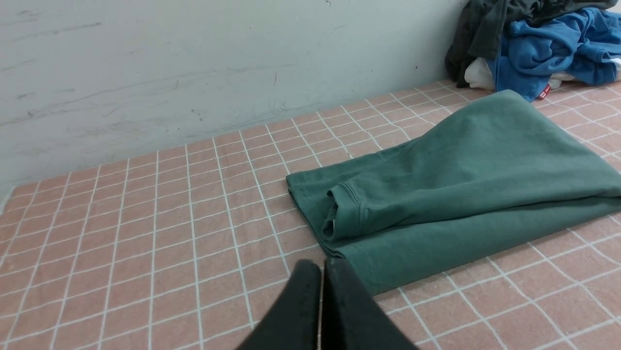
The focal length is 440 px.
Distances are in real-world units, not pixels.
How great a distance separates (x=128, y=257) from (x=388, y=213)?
31.8cm

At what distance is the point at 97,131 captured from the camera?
75.8 centimetres

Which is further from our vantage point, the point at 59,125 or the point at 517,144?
the point at 59,125

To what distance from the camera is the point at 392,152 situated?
63.8cm

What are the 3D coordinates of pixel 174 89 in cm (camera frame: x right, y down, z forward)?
(-23.7, -15.6, 75.3)

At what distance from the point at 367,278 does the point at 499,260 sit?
13.8cm

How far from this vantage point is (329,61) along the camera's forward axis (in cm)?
78.9

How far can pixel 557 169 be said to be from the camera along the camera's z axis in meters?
0.479

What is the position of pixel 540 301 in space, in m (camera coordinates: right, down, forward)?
(0.200, 0.106, 0.387)

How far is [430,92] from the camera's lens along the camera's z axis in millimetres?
814

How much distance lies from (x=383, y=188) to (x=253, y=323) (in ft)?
0.720

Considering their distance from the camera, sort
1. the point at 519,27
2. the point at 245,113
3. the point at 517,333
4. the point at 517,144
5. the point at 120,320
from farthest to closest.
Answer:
the point at 245,113, the point at 519,27, the point at 517,144, the point at 120,320, the point at 517,333

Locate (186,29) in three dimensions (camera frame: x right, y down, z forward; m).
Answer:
(-0.203, -0.243, 0.709)

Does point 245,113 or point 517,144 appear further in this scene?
point 245,113

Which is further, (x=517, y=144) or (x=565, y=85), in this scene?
(x=565, y=85)

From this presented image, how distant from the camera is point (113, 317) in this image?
45.1 centimetres

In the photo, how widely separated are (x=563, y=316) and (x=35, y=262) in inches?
23.19

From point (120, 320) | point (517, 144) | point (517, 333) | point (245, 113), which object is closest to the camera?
point (517, 333)

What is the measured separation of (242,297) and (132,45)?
1.552ft

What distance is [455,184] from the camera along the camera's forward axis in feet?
1.576

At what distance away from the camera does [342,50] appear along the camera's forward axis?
2.577ft

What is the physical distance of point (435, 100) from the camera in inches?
30.60

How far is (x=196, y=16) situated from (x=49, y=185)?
1.218 feet
